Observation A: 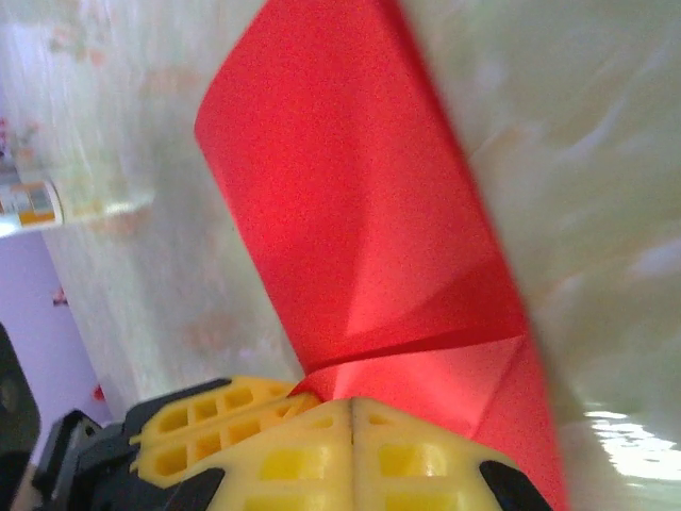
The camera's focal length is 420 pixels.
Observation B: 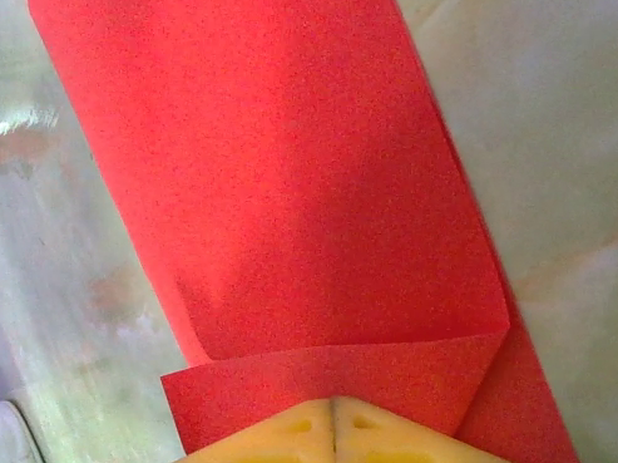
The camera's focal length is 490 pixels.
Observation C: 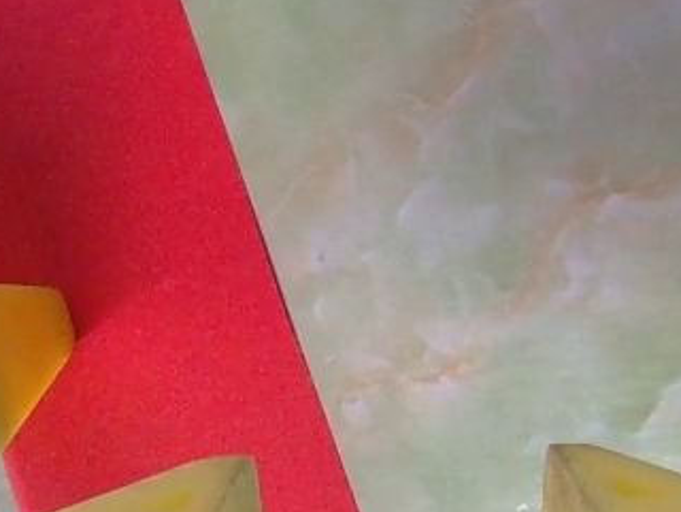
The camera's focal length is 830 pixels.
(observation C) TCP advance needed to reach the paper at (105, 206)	10.1 cm
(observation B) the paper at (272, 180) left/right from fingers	left by 1.1 cm
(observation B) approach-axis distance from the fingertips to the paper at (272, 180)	1.3 cm
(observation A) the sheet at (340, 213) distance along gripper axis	4.9 cm
